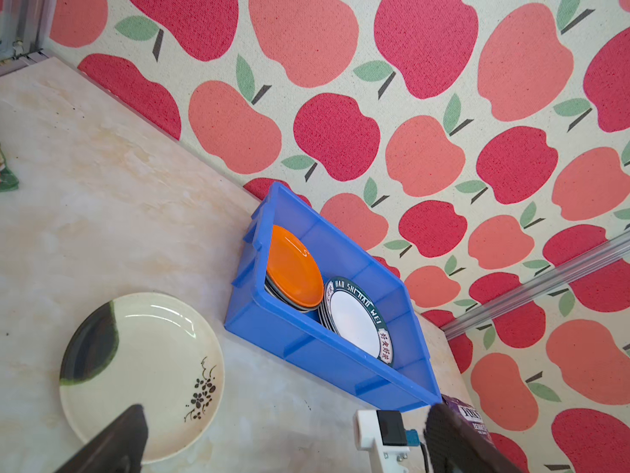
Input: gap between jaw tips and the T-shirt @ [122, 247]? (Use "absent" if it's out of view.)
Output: absent
Input: How far apart sideways are the gripper tips and the ink-blotched plate @ [149, 356], and in what direction? (Use "absent" if it's out of view.)
Output: left: 13.9cm
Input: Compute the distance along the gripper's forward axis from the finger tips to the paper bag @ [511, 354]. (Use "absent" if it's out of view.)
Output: absent
